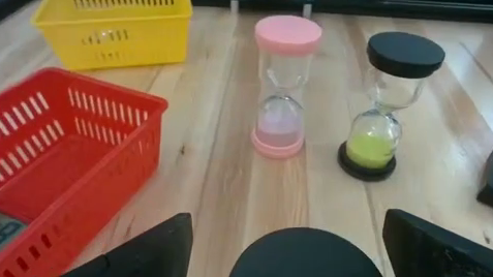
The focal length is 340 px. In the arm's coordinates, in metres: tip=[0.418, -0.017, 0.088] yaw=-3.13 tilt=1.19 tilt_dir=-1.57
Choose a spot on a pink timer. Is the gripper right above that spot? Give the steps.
Pink timer: at (287, 34)
Where the gripper would land: (292, 227)
Error right in the image ≈ 0.006 m
Error up in the image ≈ 0.146 m
Image right, in the arm's axes = (cos(yaw), sin(yaw)) = (cos(-3.13), sin(-3.13)) = (-1.000, -0.012)
Image up, in the arm's axes = (-sin(yaw), cos(yaw)) = (0.012, -1.000)
Move = error right × image right + error up × image up = 0.006 × (-1.000, -0.012) + 0.146 × (0.012, -1.000) = (-0.004, -0.146) m
New position = tip + move = (0.418, -0.017) + (-0.004, -0.146) = (0.414, -0.163) m
Distance to move = √((-0.004)² + (-0.146)²) = 0.146 m
Lined up (within 0.02 m)? 0.146 ≥ 0.02, so no
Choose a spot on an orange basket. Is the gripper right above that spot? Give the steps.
Orange basket: at (44, 156)
Where the gripper would land: (292, 227)
Error right in the image ≈ -0.180 m
Error up in the image ≈ 0.134 m
Image right, in the arm's axes = (cos(yaw), sin(yaw)) = (cos(-3.13), sin(-3.13)) = (-1.000, -0.012)
Image up, in the arm's axes = (-sin(yaw), cos(yaw)) = (0.012, -1.000)
Move = error right × image right + error up × image up = -0.180 × (-1.000, -0.012) + 0.134 × (0.012, -1.000) = (0.182, -0.132) m
New position = tip + move = (0.418, -0.017) + (0.182, -0.132) = (0.600, -0.149) m
Distance to move = √(0.182² + (-0.132)²) = 0.225 m
Lined up (within 0.02 m)? 0.225 ≥ 0.02, so no
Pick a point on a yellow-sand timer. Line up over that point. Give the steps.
Yellow-sand timer: at (405, 56)
Where the gripper would land: (292, 227)
Error right in the image ≈ 0.075 m
Error up in the image ≈ 0.122 m
Image right, in the arm's axes = (cos(yaw), sin(yaw)) = (cos(-3.13), sin(-3.13)) = (-1.000, -0.012)
Image up, in the arm's axes = (-sin(yaw), cos(yaw)) = (0.012, -1.000)
Move = error right × image right + error up × image up = 0.075 × (-1.000, -0.012) + 0.122 × (0.012, -1.000) = (-0.074, -0.123) m
New position = tip + move = (0.418, -0.017) + (-0.074, -0.123) = (0.344, -0.140) m
Distance to move = √((-0.074)² + (-0.123)²) = 0.144 m
Lined up before the move (within 0.02 m)? 0.144 ≥ 0.02, so no
